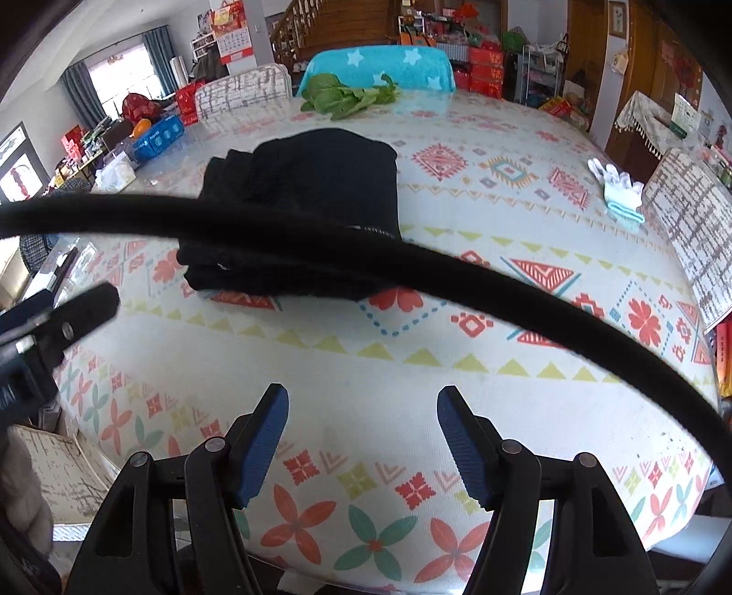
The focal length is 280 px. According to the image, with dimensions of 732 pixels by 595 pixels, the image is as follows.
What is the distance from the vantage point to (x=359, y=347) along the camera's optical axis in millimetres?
186

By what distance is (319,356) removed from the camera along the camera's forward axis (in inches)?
7.30

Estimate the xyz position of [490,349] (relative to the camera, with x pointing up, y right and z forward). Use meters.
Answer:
(-0.023, 0.087, 0.174)

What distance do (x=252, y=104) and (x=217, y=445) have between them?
1029 millimetres

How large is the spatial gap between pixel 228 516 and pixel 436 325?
0.553ft

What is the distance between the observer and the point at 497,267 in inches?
8.29

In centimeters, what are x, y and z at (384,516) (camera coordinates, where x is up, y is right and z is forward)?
(-11.3, 1.3, 12.8)

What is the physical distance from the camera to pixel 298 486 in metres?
0.141

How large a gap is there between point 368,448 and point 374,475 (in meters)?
0.017

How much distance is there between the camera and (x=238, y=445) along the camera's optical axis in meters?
0.074

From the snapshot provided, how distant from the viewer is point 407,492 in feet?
0.440

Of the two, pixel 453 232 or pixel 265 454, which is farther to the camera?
pixel 453 232

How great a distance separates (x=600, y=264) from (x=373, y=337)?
0.241 m

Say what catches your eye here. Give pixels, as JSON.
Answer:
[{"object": "black cable", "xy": [411, 270]}]

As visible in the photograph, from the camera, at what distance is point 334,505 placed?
0.133 m

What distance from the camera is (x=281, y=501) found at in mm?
136

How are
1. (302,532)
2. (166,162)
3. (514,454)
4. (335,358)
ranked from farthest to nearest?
(166,162)
(335,358)
(302,532)
(514,454)

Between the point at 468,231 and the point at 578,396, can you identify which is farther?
the point at 468,231
